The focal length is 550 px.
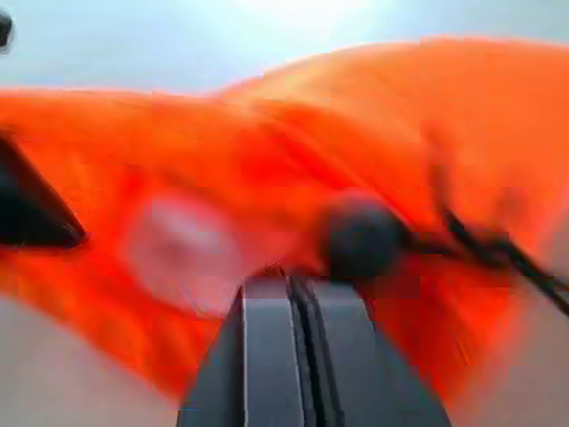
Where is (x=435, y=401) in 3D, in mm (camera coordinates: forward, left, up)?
(66, -18, -22)

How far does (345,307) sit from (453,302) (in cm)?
4.3

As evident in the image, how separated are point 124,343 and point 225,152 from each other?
65mm

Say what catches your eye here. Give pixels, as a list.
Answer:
- black cord (522,263)

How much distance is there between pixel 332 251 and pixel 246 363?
0.110ft

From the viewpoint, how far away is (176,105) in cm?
12.1

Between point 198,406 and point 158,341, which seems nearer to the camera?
point 198,406

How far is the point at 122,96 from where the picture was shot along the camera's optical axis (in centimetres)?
13.0

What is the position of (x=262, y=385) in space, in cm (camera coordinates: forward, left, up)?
(6.2, 0.3, -2.0)

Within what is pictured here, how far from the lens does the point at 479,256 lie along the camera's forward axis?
112mm

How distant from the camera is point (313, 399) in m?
0.065

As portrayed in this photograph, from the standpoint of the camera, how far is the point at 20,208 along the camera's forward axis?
0.124 meters

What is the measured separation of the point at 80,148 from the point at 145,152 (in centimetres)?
2.0

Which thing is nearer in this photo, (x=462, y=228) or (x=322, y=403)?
(x=322, y=403)

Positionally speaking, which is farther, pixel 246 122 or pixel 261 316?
pixel 246 122

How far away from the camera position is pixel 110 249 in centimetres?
14.2

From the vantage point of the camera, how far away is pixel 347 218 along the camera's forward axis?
95mm

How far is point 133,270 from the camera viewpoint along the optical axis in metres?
0.142
